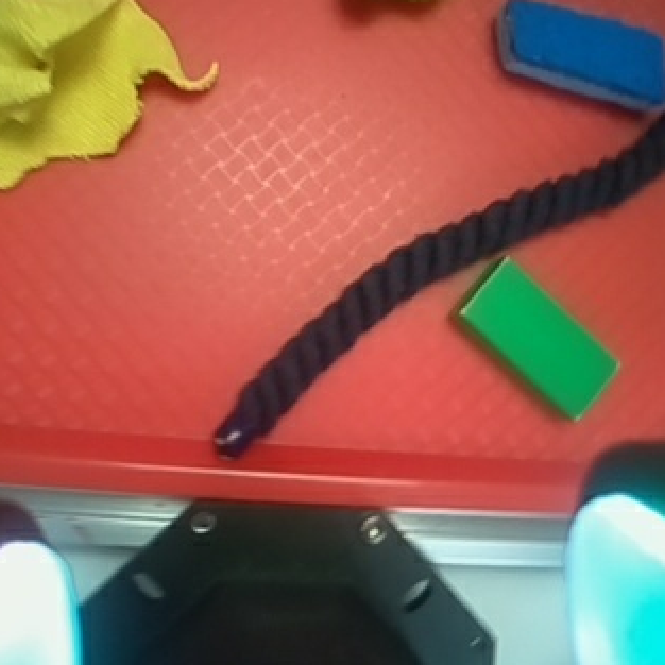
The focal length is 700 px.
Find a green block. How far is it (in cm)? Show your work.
Location: (536, 340)
Edges: (478, 285), (599, 395)
Apparent size = √((599 − 478)² + (395 − 285)²) = 164 px
Actual size ≈ 6.3 cm
Depth = focal length × actual size / apparent size = 700 × 6.3 / 164 = 26.9 cm
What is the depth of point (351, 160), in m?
0.27
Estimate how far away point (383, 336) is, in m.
0.27
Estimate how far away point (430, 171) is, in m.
0.28
